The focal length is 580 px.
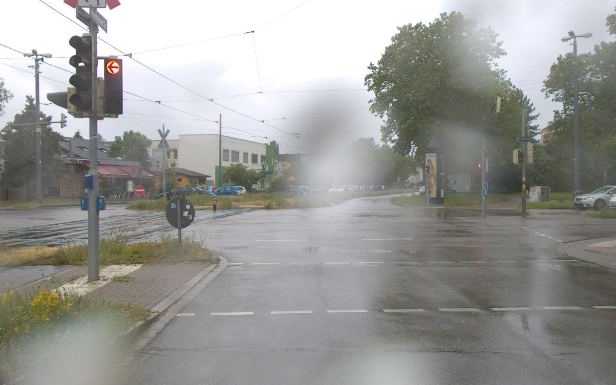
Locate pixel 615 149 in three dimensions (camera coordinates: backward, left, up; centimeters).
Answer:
(-5801, -3087, 414)

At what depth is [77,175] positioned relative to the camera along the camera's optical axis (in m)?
59.9

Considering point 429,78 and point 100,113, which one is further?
point 429,78

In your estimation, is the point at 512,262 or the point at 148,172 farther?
the point at 148,172

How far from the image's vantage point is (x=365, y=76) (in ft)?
180

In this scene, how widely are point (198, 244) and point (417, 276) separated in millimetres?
4791

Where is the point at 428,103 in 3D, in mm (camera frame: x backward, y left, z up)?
(-48596, -10149, 7186)

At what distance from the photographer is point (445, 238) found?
16011 mm

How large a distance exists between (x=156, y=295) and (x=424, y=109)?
48.2 metres

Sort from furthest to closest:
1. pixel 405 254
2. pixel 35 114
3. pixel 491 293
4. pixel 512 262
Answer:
pixel 35 114
pixel 405 254
pixel 512 262
pixel 491 293

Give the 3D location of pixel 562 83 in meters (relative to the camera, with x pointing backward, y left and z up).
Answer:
(-40.72, -18.00, 7.36)

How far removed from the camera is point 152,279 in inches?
349

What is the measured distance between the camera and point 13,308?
522 cm

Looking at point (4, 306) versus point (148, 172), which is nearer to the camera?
point (4, 306)

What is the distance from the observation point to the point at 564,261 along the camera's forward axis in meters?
11.7

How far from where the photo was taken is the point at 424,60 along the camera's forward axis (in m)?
52.6

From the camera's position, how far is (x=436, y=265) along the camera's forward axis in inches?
426

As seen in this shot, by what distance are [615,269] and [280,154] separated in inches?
1060

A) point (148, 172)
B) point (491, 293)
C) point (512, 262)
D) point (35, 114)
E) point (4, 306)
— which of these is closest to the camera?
point (4, 306)

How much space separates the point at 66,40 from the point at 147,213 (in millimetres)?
26651

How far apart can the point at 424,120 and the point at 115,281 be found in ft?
142

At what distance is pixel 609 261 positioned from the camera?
38.2 feet

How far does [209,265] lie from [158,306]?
11.1 ft
